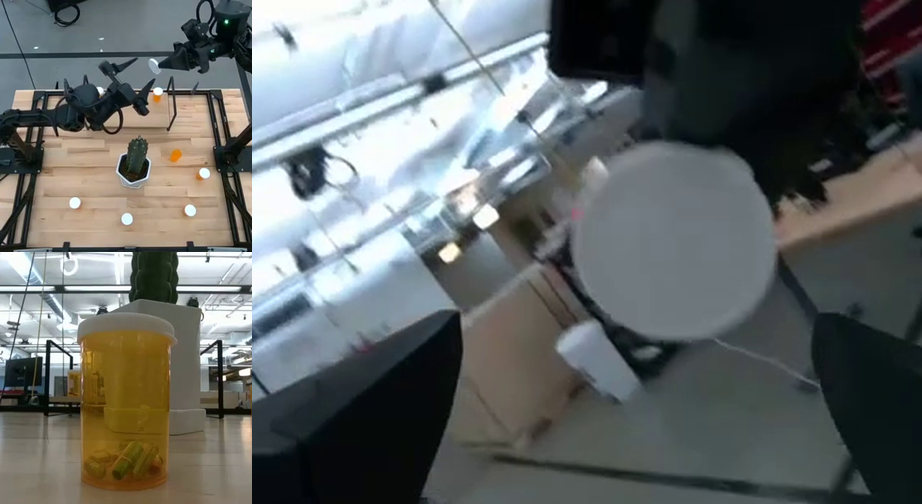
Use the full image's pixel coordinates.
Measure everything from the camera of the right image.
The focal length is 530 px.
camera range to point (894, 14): 396cm
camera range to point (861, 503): 184cm
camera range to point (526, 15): 457cm
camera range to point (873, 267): 335cm
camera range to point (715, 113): 12cm
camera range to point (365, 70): 386cm
